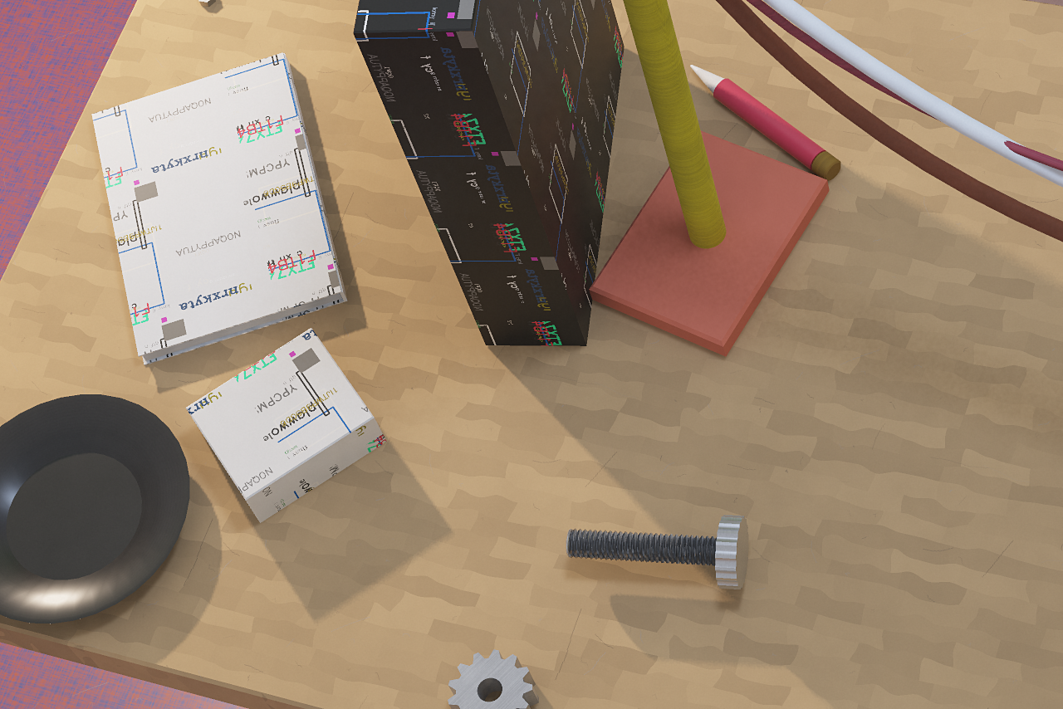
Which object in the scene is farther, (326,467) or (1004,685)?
(326,467)

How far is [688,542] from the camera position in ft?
4.76

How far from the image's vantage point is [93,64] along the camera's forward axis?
8.933 ft

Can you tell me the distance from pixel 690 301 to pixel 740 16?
0.25m

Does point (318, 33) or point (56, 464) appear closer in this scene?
point (56, 464)

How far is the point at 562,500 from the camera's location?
4.944 ft

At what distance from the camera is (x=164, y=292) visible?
1614 mm

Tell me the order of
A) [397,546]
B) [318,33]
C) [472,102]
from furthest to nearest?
1. [318,33]
2. [397,546]
3. [472,102]

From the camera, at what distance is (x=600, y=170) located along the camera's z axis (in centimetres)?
158.4

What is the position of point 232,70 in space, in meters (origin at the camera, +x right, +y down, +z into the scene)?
(-0.182, -0.173, 1.686)

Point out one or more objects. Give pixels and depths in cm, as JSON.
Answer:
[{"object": "gear", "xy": [492, 681], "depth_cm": 144.7}, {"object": "plate", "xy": [85, 506], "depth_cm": 156.1}]

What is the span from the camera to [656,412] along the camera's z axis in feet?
5.00

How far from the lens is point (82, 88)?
271.0cm

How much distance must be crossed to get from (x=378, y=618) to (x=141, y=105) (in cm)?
38.4

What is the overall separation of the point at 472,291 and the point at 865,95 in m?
0.27

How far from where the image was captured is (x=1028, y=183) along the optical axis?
1548mm

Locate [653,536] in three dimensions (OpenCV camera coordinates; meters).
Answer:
(0.064, 0.096, 1.456)

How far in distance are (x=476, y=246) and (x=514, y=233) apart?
2.6 cm
